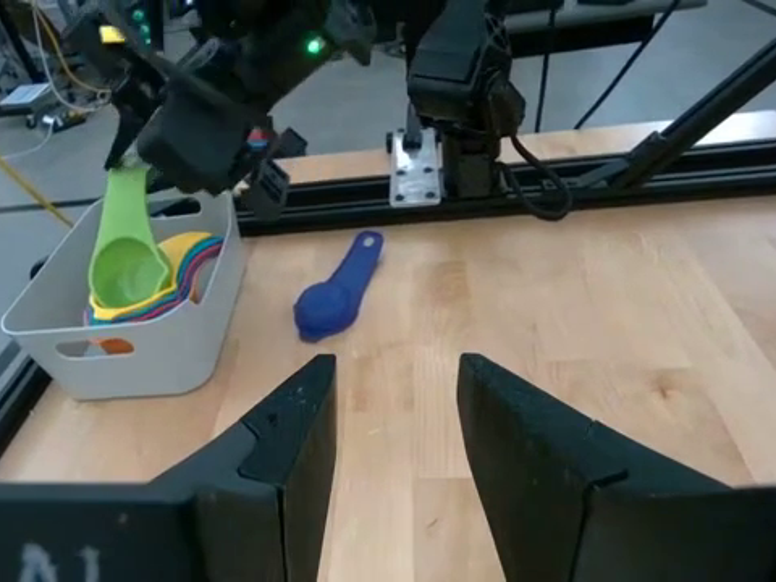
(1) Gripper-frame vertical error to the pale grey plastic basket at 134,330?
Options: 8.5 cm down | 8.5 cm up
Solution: 8.5 cm down
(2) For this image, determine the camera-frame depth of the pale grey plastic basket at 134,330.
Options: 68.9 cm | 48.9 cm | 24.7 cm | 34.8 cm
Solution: 34.8 cm
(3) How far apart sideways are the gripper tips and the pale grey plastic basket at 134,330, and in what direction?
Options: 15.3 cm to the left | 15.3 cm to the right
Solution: 15.3 cm to the left
